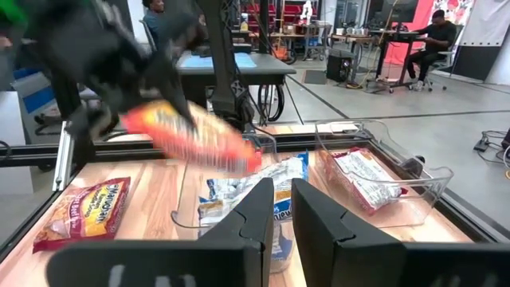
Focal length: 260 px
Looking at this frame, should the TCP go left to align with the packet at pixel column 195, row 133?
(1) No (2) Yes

(2) Yes

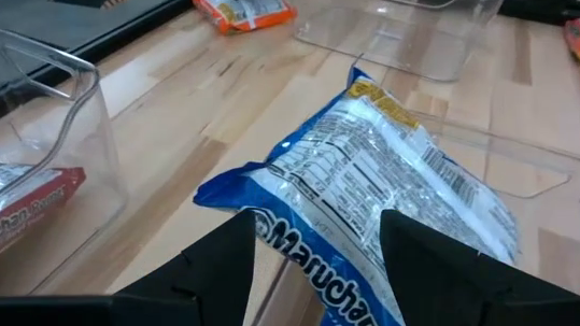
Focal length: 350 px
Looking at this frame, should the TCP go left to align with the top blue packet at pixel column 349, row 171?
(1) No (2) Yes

(1) No

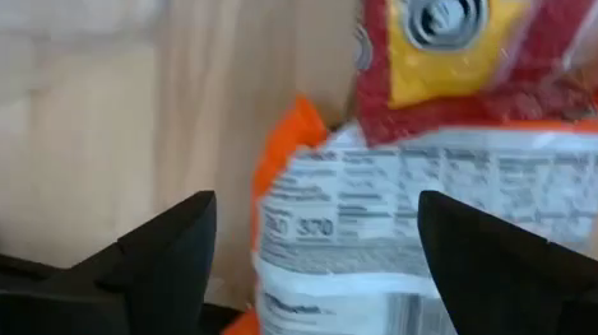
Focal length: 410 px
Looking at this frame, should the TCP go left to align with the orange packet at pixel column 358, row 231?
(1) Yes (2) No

(2) No

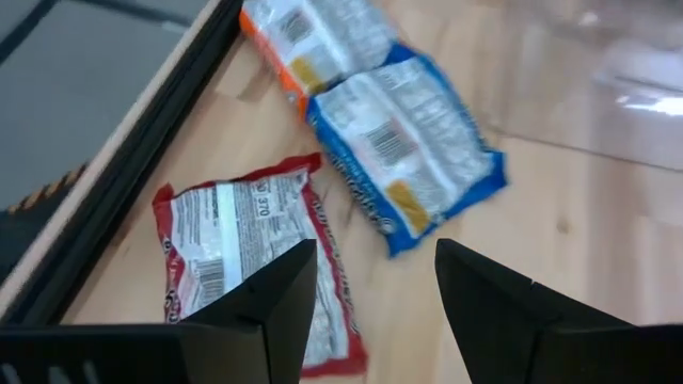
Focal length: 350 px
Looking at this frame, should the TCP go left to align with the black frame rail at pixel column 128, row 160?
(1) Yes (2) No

(1) Yes

